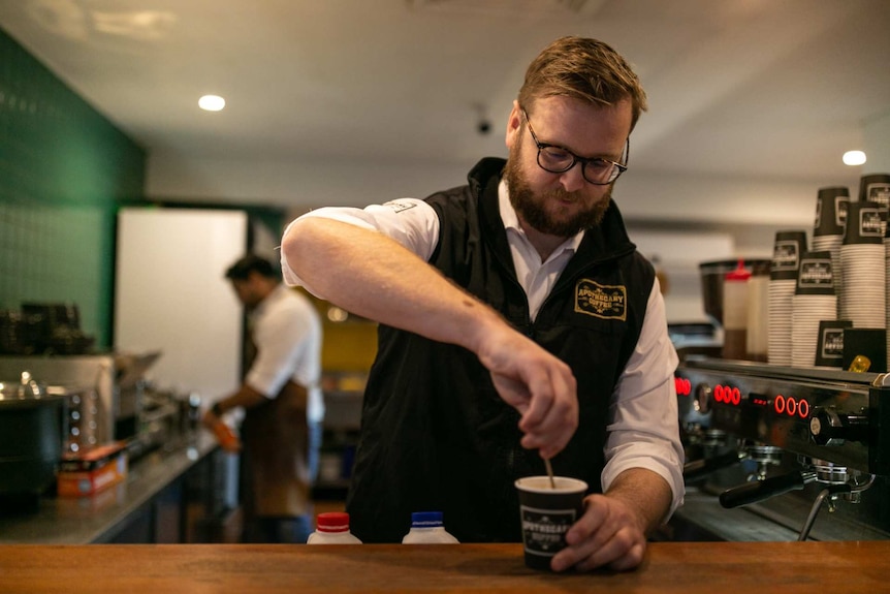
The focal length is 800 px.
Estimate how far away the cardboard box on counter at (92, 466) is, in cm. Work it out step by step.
Edge pixels: (56, 482), (127, 460)
Real size ~ 23.9 cm
Apparent size = sqrt((127 - 56)**2 + (482 - 460)**2) = 74 px
Depth = focal length * real size / apparent size = 800 * 23.9 / 74 = 258.4 cm
